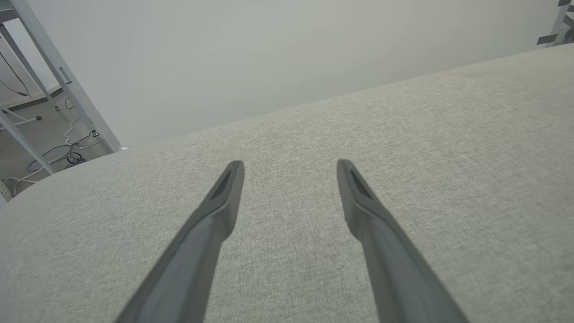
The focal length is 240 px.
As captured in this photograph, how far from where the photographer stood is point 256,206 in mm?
187

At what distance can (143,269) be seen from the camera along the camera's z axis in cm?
16.2

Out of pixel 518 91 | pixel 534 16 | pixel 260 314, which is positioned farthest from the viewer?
pixel 534 16

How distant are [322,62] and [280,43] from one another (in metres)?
0.107

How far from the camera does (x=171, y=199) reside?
8.35 inches

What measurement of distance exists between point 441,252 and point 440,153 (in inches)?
3.67

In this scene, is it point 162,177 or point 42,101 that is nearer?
point 162,177

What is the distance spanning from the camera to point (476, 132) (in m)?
0.209

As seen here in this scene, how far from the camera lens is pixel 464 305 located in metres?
0.116

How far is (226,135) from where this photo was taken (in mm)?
299

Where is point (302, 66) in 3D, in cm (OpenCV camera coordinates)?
(3.7, -21.7, 52.6)

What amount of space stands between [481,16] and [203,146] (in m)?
0.687

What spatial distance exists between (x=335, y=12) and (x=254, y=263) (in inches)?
19.82

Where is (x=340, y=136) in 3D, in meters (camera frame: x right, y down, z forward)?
(0.056, -0.026, 0.242)

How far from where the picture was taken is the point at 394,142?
21.8 centimetres

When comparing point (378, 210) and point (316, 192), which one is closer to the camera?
point (378, 210)

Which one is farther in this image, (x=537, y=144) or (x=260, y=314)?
(x=537, y=144)

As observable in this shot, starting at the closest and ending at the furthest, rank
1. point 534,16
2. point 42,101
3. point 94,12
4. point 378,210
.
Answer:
1. point 378,210
2. point 94,12
3. point 534,16
4. point 42,101

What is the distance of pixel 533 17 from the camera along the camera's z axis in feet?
1.781

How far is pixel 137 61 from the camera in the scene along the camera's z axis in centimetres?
46.6

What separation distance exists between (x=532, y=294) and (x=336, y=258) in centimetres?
9.8

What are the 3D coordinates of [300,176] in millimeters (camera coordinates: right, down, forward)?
(12, 13, 205)

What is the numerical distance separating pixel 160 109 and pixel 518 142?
612mm
